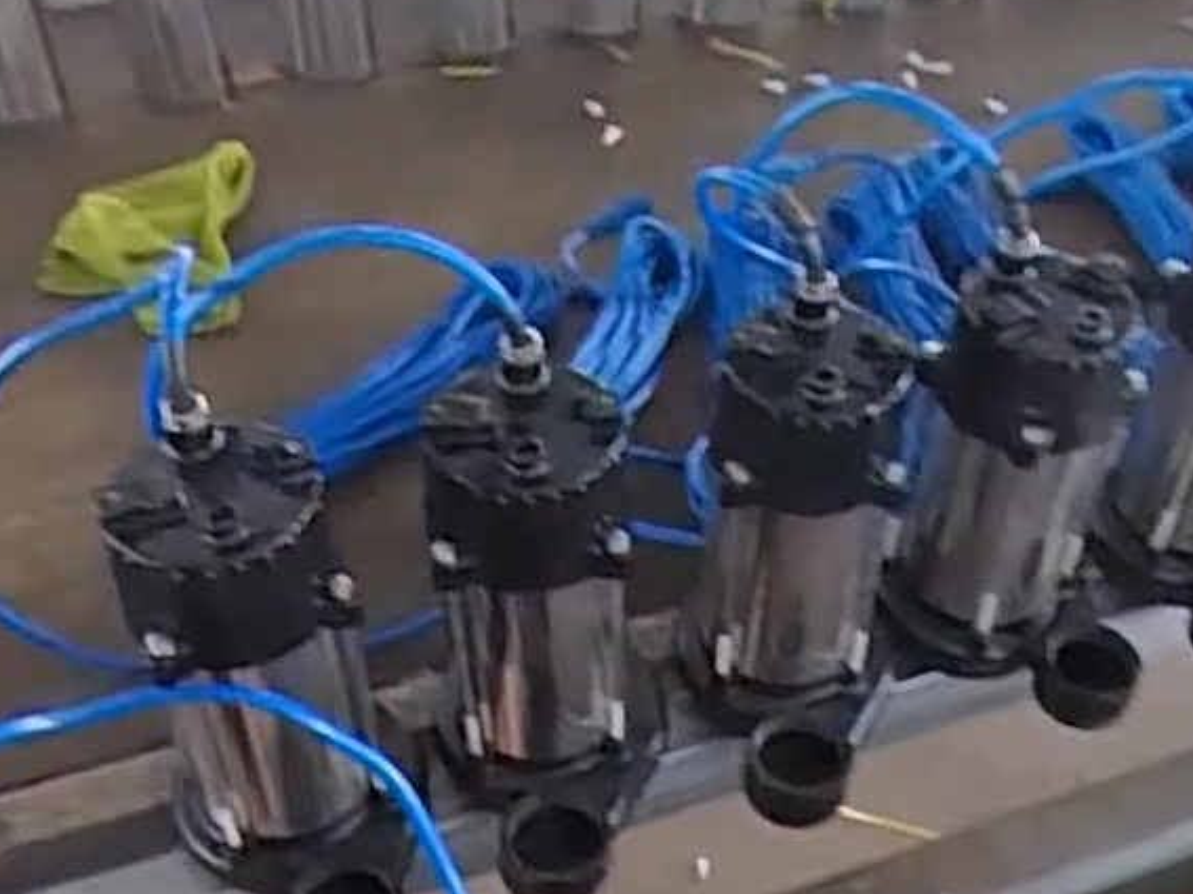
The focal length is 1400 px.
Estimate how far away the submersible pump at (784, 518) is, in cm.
70.2
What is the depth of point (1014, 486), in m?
0.693
